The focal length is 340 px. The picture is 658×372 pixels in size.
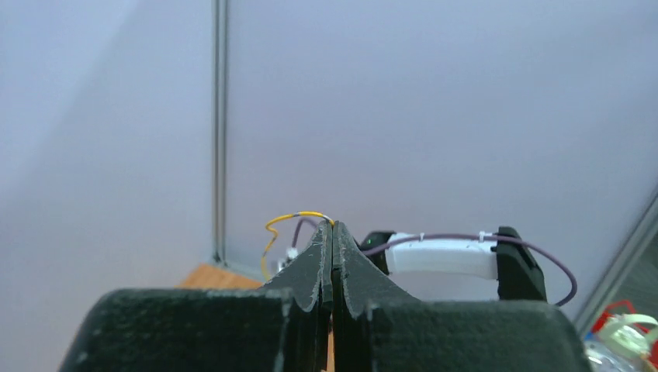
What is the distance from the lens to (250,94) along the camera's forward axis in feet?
2.773

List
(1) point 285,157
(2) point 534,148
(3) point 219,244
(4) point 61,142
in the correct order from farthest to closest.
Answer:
(3) point 219,244 > (1) point 285,157 > (2) point 534,148 > (4) point 61,142

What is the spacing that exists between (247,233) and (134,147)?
0.445 metres

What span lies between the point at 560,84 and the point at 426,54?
10.72 inches

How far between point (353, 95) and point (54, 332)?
2.424 feet

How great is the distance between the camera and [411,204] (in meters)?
0.849

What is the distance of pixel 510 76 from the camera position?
2.233 ft

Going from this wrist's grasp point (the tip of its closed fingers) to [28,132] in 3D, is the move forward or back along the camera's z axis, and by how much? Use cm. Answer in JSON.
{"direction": "forward", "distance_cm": 32.4}

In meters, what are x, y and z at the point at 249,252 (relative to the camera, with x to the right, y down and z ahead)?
(-0.269, 0.198, 1.053)

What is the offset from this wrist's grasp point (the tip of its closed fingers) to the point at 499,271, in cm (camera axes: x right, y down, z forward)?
(24.2, 10.4, 33.9)

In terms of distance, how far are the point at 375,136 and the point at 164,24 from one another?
500 millimetres

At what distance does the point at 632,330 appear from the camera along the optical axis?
30.41 inches

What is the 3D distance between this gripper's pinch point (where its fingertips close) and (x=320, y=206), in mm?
774

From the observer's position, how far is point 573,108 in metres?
0.674

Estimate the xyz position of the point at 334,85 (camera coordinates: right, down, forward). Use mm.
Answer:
(0, -242, 782)

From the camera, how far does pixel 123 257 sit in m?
0.700

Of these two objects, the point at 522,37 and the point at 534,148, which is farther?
the point at 534,148

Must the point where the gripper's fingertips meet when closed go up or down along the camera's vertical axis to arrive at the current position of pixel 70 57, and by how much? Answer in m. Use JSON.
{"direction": "up", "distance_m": 0.218}

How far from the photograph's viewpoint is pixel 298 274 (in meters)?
0.088

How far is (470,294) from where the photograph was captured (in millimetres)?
905

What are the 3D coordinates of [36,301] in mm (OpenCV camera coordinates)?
(-486, 182, 540)

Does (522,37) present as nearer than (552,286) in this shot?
Yes

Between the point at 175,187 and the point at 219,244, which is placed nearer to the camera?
the point at 175,187

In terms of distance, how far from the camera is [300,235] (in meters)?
0.978

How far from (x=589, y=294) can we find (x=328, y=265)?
39.12 inches

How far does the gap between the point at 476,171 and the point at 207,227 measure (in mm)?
757

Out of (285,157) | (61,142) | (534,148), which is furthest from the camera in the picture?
(285,157)
